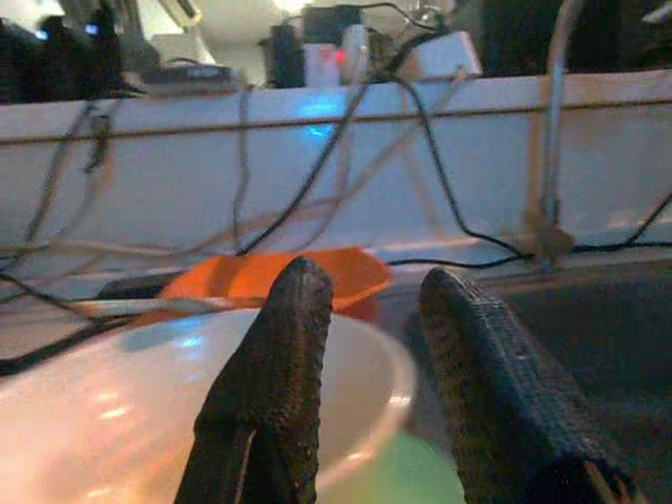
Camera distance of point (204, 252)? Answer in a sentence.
In this image, the depth of point (204, 252) is roughly 51.6 centimetres.
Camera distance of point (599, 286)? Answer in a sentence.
In this image, the depth of point (599, 286) is roughly 48.7 centimetres.
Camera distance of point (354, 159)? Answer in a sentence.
In this image, the depth of point (354, 159) is roughly 52.1 centimetres.
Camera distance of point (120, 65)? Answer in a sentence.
In this image, the depth of point (120, 65) is roughly 50.5 centimetres.
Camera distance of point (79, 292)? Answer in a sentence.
In this image, the depth of point (79, 292) is roughly 50.2 centimetres.
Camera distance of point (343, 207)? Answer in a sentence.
In this image, the depth of point (343, 207) is roughly 53.8 centimetres.
